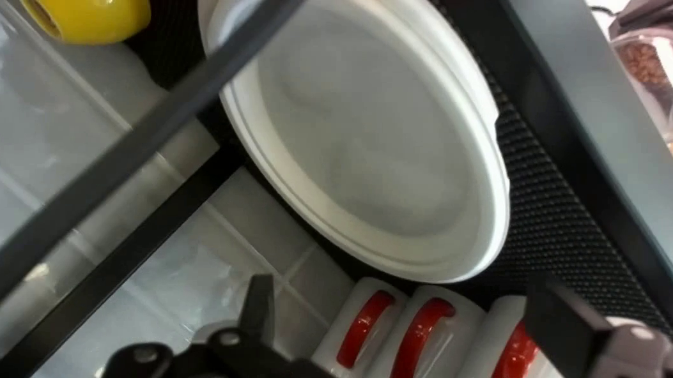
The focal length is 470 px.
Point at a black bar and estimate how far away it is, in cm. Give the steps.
Location: (119, 274)
Edge pixels: (101, 262), (122, 284)
Span in the image = √((122 - 101)² + (284 - 262)²) = 30 px
Actual span ≈ 2.8 cm
Depth = focal length · actual span / span in the image = 470 · 2.8 / 30 = 43.9 cm
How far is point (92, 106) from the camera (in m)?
0.44
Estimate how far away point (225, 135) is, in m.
0.47
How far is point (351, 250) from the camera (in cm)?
37.3
